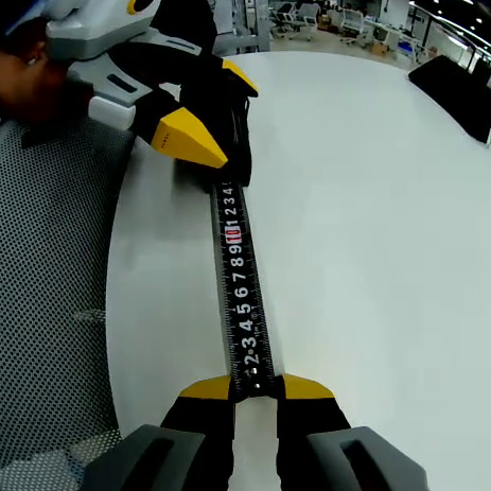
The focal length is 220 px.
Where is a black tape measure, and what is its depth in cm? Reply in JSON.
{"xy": [244, 315], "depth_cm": 12.1}
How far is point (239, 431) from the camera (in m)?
0.11
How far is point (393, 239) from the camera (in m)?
0.15
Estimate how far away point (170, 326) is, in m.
0.14
